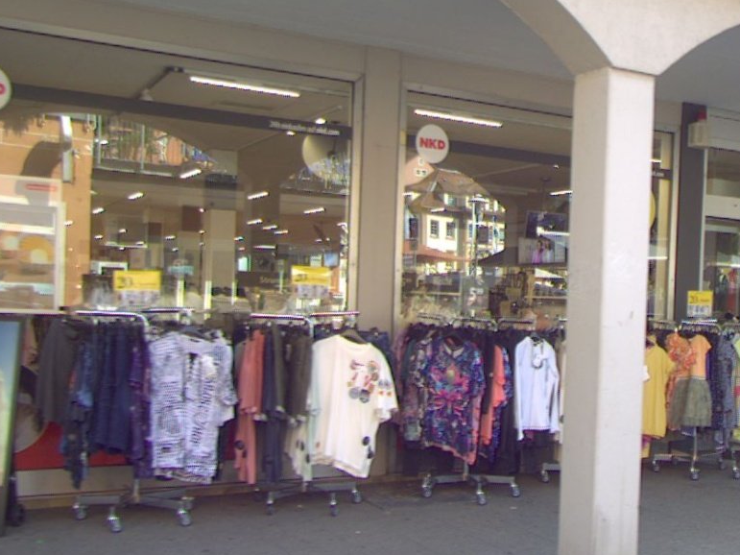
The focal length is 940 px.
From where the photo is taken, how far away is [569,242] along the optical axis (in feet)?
15.9

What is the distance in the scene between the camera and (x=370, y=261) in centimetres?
741

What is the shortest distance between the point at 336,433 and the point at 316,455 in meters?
0.21

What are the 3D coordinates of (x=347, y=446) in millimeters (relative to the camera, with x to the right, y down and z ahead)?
(-140, 1068, 6210)

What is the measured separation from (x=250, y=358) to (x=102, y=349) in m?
0.91

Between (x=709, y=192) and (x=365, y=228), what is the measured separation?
147 inches

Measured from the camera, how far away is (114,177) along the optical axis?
15718 millimetres

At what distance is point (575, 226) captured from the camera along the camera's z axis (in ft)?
15.8

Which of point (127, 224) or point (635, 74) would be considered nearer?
point (635, 74)

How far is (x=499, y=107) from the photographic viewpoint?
8.44 m

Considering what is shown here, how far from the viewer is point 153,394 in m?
5.79

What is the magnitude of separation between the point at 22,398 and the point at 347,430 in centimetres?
218

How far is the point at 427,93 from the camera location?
8091mm

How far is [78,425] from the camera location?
5.58 m

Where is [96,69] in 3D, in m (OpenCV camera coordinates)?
(-2.18, -1.60, 7.87)

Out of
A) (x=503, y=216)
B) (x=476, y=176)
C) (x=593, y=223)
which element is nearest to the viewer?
(x=593, y=223)

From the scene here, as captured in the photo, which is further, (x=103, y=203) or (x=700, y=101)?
(x=103, y=203)

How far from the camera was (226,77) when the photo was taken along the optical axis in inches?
297

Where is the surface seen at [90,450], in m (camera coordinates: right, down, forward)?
(-1.87, 1.13, 6.49)

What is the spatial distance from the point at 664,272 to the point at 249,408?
15.0 ft

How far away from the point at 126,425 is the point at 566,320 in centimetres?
263

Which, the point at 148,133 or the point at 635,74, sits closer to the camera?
the point at 635,74

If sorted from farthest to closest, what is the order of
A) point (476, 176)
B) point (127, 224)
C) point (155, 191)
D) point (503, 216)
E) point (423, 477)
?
point (127, 224) → point (503, 216) → point (155, 191) → point (476, 176) → point (423, 477)
